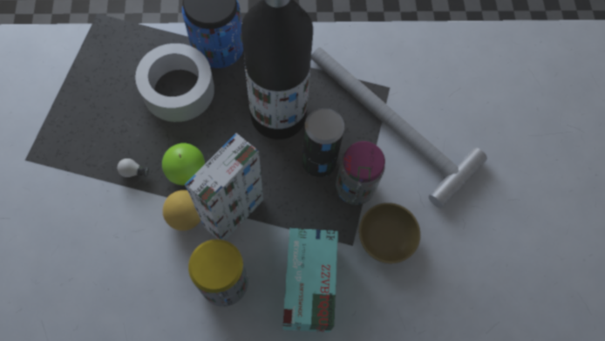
Prompt: What's the range from the camera to the can located at (x=219, y=272) in metres?
Response: 0.712 metres

Prompt: Tell me the distance from the camera to the box located at (x=310, y=281). [metres]
Response: 0.759 metres

Prompt: How far into the scene is pixel (x=173, y=10), counting from the camera in metres?
Response: 1.798 metres

Prompt: In this picture, how far from the camera is the bulb located at (x=132, y=168) in metres?
Response: 0.861 metres

Prompt: Hey, which is nearer the camera, pixel (x=299, y=44) or pixel (x=401, y=1)?
Response: pixel (x=299, y=44)

